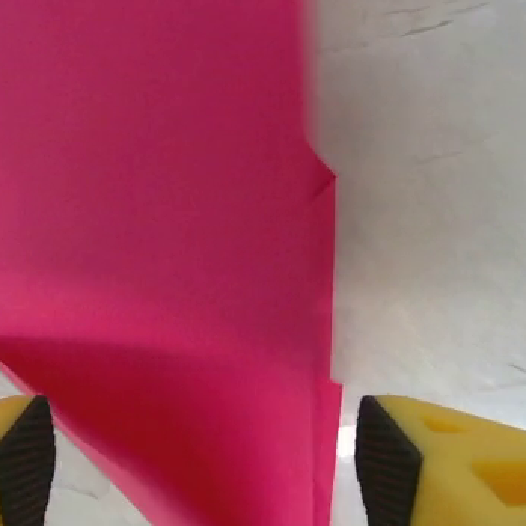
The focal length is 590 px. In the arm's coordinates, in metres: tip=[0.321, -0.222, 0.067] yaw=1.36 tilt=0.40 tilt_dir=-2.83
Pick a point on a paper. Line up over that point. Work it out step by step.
Paper: pixel (88, 50)
Spot straight below the gripper: (244, 329)
Gap right in the image ≈ -0.036 m
Gap up in the image ≈ 0.066 m
Image right, in the arm's axes = (cos(yaw), sin(yaw)) = (cos(1.36), sin(1.36)) = (0.209, 0.978)
Image up, in the arm's axes = (-sin(yaw), cos(yaw)) = (-0.978, 0.209)
Move = gap right * image right + gap up * image up = -0.036 * (0.209, 0.978) + 0.066 * (-0.978, 0.209) = (-0.072, -0.021) m
Goal = tip + move = (0.321, -0.222) + (-0.072, -0.021) = (0.249, -0.243) m
Length of the move = sqrt((-0.072)^2 + (-0.021)^2) = 0.075 m
Lined up to begin with (within 0.02 m)? 0.075 >= 0.02, so no
